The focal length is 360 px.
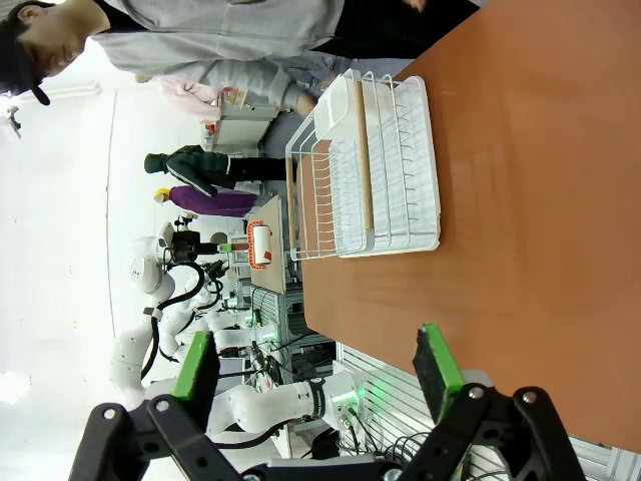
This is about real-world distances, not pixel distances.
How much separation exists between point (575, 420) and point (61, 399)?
407.4cm

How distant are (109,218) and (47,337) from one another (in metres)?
1.389

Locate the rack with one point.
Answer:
(371, 170)

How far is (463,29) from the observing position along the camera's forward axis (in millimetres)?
478

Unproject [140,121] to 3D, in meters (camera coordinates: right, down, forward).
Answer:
(-1.918, -1.337, 3.372)

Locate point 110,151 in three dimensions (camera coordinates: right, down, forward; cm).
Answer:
(-218.0, -99.2, 323.2)

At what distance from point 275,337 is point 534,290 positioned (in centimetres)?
198.2

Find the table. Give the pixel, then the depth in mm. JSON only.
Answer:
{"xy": [541, 200], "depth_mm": 393}

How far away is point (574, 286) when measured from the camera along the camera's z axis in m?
0.350

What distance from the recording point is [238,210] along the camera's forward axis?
2.833 meters

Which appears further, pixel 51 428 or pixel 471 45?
pixel 51 428

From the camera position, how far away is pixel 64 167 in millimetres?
3030

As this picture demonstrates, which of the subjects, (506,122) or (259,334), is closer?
(506,122)

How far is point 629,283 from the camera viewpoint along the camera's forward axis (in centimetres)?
27.8

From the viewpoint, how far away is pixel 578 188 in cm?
33.9

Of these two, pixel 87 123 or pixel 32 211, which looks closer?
pixel 32 211

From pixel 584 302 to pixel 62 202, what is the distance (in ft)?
13.095

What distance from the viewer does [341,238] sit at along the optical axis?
0.978m

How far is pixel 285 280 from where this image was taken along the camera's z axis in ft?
7.190
